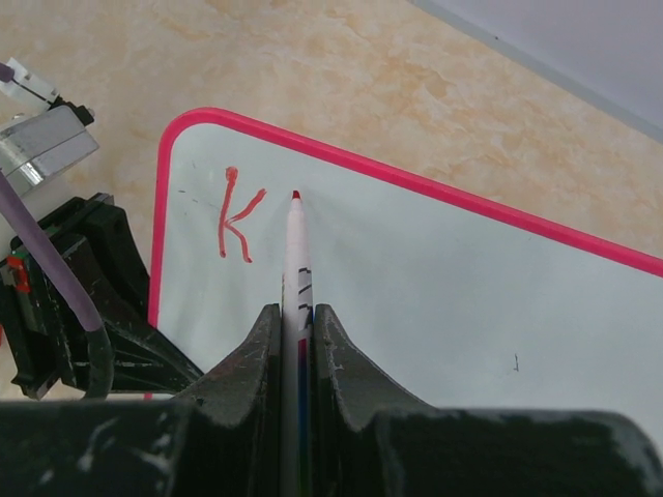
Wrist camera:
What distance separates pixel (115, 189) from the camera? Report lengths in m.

0.424 metres or so.

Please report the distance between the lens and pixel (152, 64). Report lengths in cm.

46.6 centimetres from the camera.

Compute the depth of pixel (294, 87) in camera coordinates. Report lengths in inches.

Somewhere near 18.6 inches.

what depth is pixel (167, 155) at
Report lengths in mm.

Estimated at 189 millimetres.

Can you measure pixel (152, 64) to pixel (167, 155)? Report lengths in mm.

Best guess: 339 millimetres.

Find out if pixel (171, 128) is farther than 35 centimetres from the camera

No

